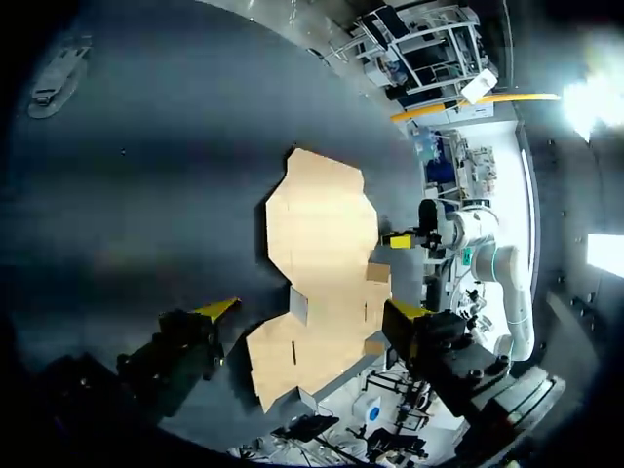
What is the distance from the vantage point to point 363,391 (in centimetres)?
193.7

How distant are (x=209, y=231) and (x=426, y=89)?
12.406 feet

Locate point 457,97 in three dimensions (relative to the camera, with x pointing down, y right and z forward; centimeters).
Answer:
(-236.6, 258.4, 243.5)

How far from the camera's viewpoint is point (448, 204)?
3.681 metres

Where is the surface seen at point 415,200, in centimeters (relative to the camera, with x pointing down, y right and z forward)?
(-10.0, 35.9, 65.8)

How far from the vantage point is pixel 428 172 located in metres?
3.864

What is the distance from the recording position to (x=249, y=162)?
0.716 feet

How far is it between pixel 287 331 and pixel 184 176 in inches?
8.69

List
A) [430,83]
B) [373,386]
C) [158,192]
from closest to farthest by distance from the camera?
[158,192], [373,386], [430,83]

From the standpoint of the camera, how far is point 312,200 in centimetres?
28.5

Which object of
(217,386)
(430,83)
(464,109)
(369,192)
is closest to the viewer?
(217,386)

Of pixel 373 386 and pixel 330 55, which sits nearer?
pixel 330 55

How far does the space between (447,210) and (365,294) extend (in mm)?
4361

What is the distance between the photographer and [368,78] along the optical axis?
221.7 cm

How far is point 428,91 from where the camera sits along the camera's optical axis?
257.1 centimetres

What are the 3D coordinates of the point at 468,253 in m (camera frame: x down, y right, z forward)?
(0.528, 3.249, 3.413)

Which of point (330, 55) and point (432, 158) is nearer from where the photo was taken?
point (330, 55)

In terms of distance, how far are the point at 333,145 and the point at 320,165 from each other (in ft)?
0.200

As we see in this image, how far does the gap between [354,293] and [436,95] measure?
13.093ft

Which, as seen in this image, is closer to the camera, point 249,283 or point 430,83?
point 249,283

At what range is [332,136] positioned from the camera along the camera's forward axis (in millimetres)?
329

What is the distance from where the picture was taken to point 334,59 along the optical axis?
1696 millimetres

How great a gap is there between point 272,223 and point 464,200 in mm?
4572
